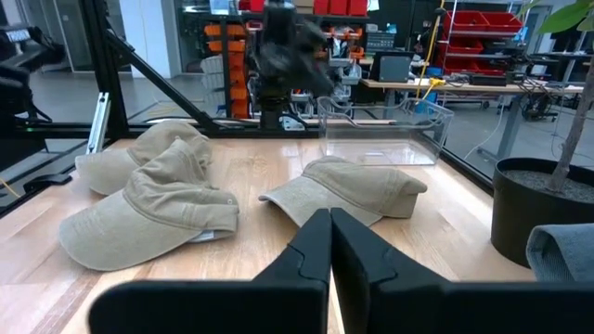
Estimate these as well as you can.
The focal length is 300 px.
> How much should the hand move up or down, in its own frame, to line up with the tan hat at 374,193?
11.3 centimeters down.
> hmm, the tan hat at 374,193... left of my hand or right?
Right.
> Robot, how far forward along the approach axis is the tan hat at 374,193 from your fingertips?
Roughly 26.3 centimeters.
